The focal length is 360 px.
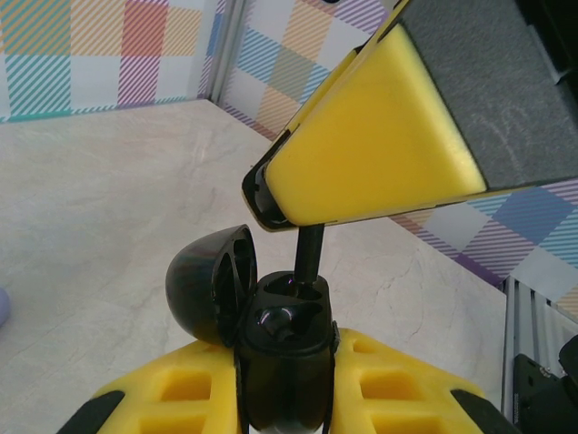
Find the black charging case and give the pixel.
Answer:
[282,330]

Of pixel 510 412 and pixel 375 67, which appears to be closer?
pixel 375 67

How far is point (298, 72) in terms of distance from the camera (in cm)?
74.6

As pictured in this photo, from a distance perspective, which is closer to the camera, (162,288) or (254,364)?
(254,364)

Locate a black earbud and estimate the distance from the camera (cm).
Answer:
(309, 252), 8.9 cm

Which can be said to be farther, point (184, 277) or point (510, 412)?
point (510, 412)

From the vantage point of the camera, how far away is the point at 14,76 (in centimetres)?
48.3

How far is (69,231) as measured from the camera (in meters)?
0.376

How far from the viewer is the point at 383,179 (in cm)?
6.9

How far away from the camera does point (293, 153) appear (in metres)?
0.073

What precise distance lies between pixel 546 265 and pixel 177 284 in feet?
2.425

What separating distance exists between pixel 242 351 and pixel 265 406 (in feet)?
0.038

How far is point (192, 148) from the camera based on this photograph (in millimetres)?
605

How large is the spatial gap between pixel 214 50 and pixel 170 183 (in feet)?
1.395

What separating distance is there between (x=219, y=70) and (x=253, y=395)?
84.0 cm

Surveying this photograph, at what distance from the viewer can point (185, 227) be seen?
44.8cm

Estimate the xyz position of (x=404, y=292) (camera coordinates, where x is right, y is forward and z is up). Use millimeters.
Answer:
(165, 509, -107)

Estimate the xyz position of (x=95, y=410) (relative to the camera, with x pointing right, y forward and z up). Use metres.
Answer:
(-0.030, 0.055, -0.030)

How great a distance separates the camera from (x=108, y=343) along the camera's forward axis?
11.86 inches
